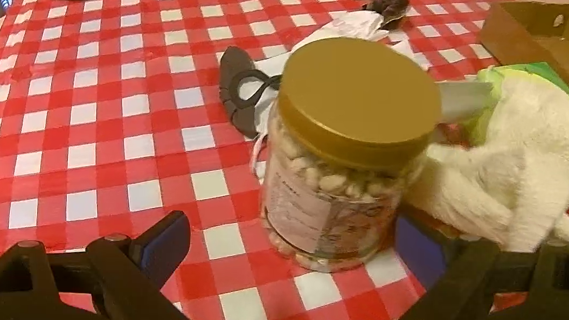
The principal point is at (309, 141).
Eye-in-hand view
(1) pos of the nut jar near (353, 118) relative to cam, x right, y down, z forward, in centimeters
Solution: (3.0, -0.1, 20.2)
